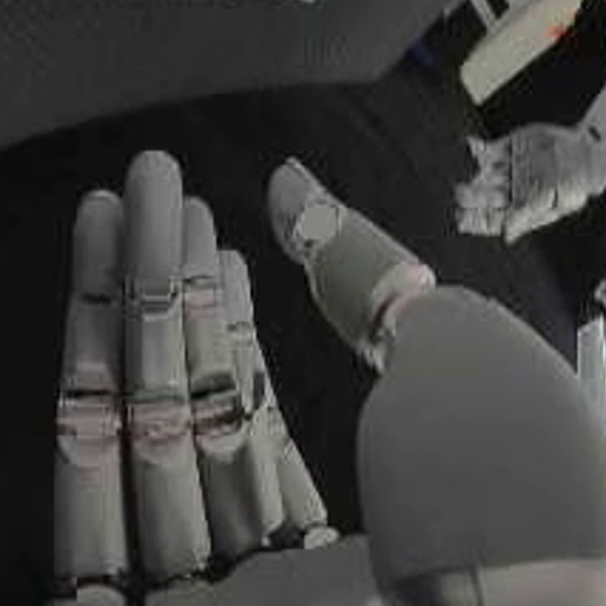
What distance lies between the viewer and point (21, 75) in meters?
0.219

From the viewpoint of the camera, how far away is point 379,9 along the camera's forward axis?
1.700 feet

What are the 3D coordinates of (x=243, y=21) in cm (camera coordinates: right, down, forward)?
(-6.6, -23.4, 35.9)

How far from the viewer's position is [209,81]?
41.2cm

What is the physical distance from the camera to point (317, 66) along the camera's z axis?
0.570 m

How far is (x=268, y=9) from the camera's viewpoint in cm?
36.9

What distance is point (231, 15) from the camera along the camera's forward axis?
1.112ft

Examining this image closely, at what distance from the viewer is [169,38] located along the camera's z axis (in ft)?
1.012

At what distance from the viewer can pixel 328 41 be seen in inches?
20.38

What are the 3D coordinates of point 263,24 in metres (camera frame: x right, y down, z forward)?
(-0.048, -0.248, 0.385)

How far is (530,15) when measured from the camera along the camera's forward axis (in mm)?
1109

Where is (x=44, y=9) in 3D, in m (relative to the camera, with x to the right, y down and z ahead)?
(-0.173, -0.154, 0.194)
